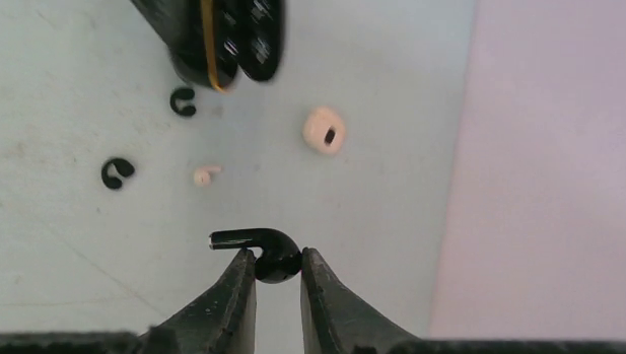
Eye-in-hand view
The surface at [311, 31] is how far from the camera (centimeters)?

48.4

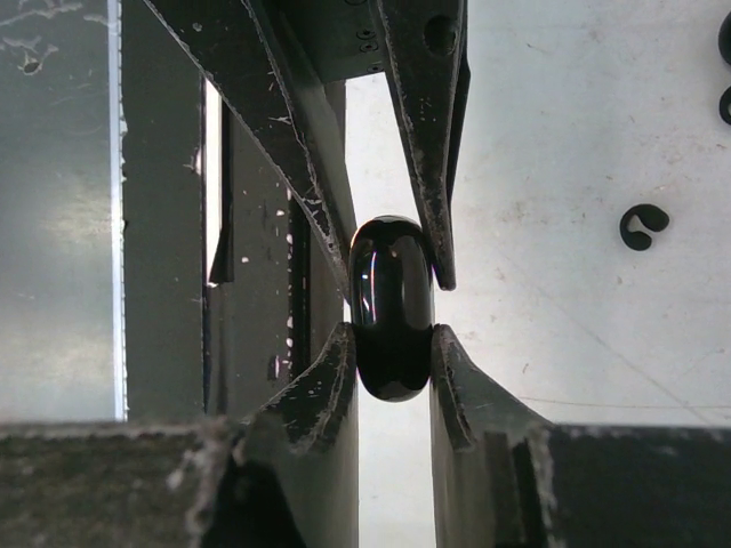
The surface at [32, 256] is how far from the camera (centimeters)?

36.1

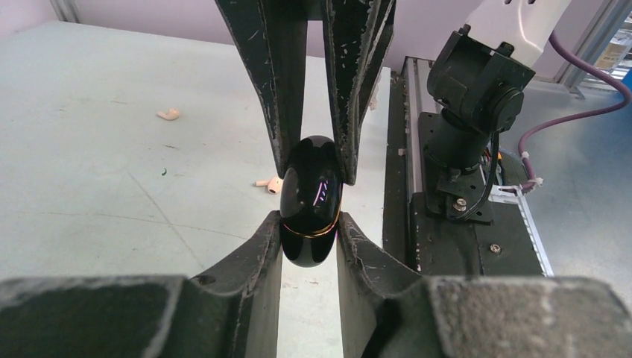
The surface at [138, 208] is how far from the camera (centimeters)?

32.6

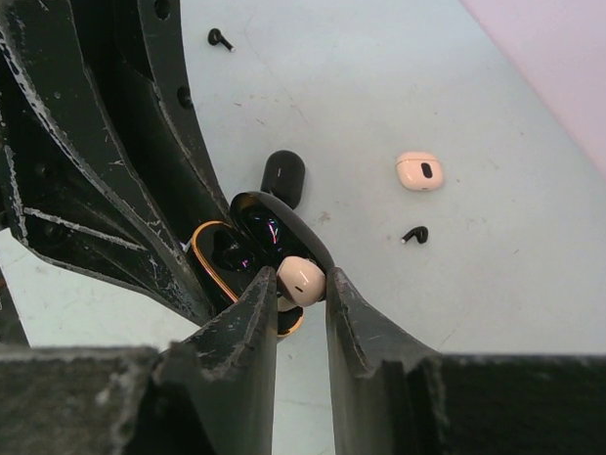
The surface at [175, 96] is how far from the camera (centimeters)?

16.2

